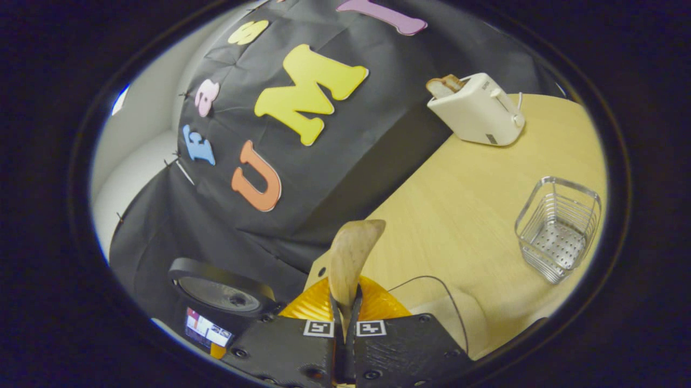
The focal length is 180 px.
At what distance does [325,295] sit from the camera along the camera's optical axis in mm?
104

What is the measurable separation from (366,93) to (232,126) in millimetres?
576

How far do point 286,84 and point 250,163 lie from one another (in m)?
0.415

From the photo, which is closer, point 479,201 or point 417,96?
point 479,201

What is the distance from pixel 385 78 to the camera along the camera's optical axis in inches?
14.71

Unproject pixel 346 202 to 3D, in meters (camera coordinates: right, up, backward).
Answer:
(0.009, 0.031, -0.696)

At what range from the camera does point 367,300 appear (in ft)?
0.316

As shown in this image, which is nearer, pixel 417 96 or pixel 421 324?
pixel 421 324

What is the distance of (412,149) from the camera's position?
51.9cm

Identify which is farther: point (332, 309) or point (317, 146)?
point (317, 146)

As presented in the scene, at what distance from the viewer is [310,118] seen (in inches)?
20.17

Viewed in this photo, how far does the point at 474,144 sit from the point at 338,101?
0.428m

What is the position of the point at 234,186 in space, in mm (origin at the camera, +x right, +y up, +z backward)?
(-575, 136, -792)

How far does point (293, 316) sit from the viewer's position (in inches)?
3.07

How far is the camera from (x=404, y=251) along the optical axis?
386 millimetres

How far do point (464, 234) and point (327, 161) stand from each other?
1.630ft

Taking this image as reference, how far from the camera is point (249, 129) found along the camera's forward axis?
581 millimetres
